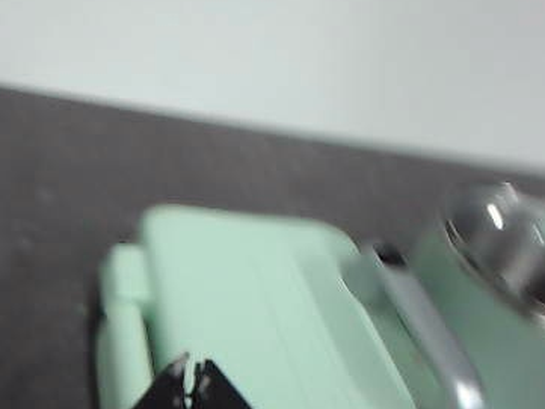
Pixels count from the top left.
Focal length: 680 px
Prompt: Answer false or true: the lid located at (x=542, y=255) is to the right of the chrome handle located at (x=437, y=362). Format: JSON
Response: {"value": "true"}

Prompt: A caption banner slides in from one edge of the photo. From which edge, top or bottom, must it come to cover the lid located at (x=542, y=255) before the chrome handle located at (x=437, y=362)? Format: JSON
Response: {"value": "top"}

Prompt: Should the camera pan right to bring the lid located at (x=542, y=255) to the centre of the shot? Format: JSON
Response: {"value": "yes"}

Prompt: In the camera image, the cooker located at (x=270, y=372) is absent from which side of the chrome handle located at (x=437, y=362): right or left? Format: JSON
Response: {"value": "right"}

